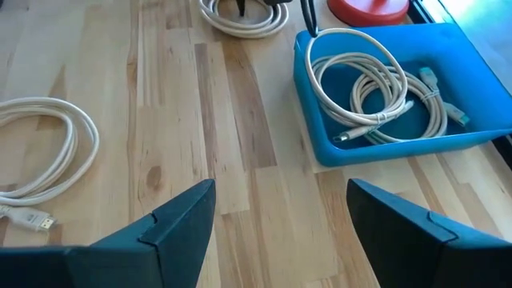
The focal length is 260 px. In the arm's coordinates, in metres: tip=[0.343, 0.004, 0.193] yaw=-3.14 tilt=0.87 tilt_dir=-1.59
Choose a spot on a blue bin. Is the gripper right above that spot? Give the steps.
Blue bin: at (433, 45)
Going straight down, the gripper lands at: (265, 251)
Offset right in the picture ≈ 0.265 m
Offset up in the picture ≈ 0.304 m
Picture right, in the arm's axes = (cos(yaw), sin(yaw)) = (cos(-3.14), sin(-3.14)) = (-1.000, -0.002)
Picture up, in the arm's axes = (-sin(yaw), cos(yaw)) = (0.002, -1.000)
Move = offset right * picture right + offset up * picture up = 0.265 * (-1.000, -0.002) + 0.304 * (0.002, -1.000) = (-0.264, -0.305) m
New position = tip + move = (0.343, 0.004) + (-0.264, -0.305) = (0.079, -0.301) m
Length of the move = sqrt((-0.264)^2 + (-0.305)^2) = 0.403 m
Lined up (within 0.02 m)? 0.403 >= 0.02, so no
